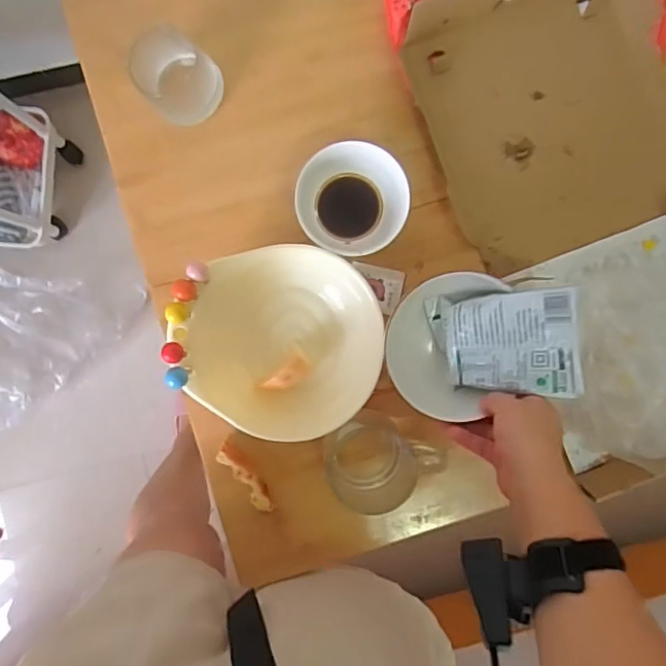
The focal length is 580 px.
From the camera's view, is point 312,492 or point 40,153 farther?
point 40,153

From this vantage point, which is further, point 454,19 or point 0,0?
point 0,0

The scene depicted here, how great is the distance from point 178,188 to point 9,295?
2.374ft

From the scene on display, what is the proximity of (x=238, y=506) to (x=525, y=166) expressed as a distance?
0.48 metres

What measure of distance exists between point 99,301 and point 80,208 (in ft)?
0.67

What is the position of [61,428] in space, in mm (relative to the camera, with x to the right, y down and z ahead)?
(-559, 196, 1182)

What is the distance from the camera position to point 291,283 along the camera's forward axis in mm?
579

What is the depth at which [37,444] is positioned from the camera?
118.5 centimetres

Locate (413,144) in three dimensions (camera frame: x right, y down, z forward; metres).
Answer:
(0.087, -0.205, 0.623)

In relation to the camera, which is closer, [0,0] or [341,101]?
[341,101]

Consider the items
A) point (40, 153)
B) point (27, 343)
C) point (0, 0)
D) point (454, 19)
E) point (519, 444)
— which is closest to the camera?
point (519, 444)

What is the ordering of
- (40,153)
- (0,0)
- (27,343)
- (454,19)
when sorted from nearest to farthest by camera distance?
(454,19) → (0,0) → (40,153) → (27,343)

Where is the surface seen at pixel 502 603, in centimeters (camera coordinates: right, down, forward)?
(11.8, 18.7, 41.2)

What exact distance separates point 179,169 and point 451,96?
0.30 m

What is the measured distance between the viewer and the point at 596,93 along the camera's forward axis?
0.62 m

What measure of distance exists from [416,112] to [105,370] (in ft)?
2.83

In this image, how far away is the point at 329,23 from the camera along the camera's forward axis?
2.039 ft

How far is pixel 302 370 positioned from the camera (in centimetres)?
57.2

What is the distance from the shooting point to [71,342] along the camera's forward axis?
1163mm

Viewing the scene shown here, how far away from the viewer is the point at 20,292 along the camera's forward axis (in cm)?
114.7

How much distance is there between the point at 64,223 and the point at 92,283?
5.68 inches

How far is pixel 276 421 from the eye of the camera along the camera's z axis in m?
0.58

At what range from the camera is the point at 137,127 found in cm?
60.7
